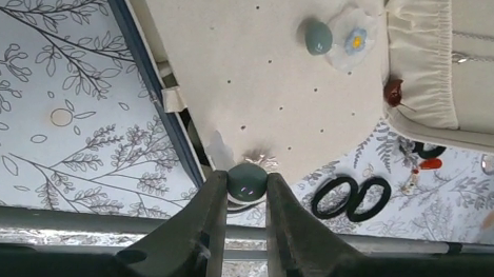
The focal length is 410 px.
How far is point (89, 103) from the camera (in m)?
0.185
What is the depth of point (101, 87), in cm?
18.5
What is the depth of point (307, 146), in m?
0.218
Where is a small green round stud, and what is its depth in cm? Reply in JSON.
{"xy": [318, 34], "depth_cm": 17.9}
